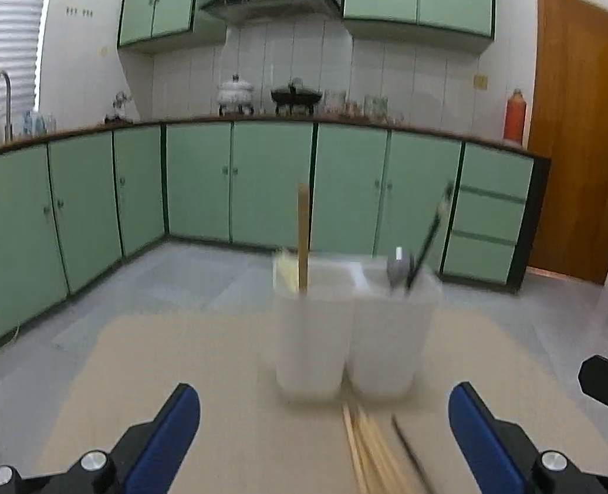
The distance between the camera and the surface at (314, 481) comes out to 0.24 metres.
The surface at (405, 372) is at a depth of 0.33 metres.
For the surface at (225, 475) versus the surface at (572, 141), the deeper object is the surface at (572, 141).
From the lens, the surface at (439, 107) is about 2.05 metres away.
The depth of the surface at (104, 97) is 2.04 metres.
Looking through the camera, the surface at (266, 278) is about 1.79 metres away.
